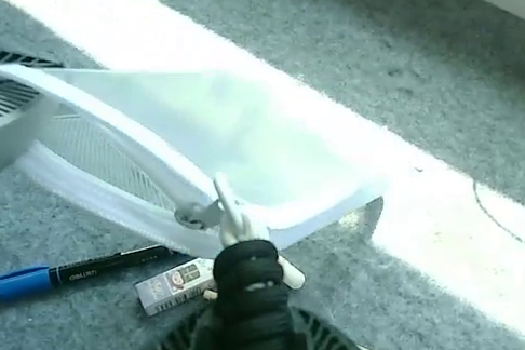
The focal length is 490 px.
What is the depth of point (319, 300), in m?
0.30
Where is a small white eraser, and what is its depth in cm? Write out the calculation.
Pixel: (173, 287)
Edges: (171, 269), (185, 300)
Apparent size = √((185 - 171)² + (300 - 269)²) = 34 px
Real size ≈ 2.0 cm
Depth = focal length × real size / apparent size = 490 × 2.0 / 34 = 28.8 cm
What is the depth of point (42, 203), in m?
0.31
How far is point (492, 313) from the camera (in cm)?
30.3
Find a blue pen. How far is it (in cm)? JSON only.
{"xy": [34, 280], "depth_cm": 27.6}
